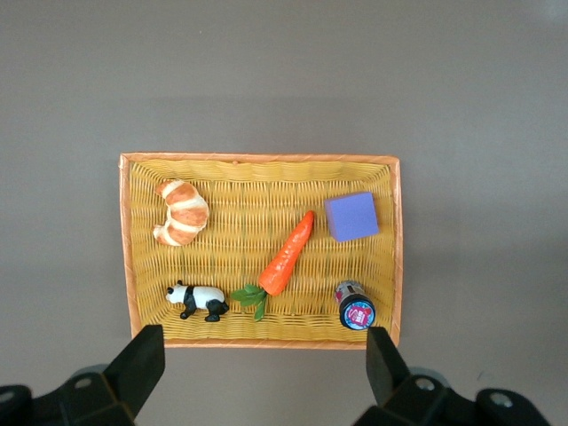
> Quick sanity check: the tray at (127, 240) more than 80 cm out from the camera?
No
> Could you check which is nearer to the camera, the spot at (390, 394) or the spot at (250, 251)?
The spot at (390, 394)
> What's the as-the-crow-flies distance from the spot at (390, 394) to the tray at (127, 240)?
46 cm
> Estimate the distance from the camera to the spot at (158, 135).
54 cm
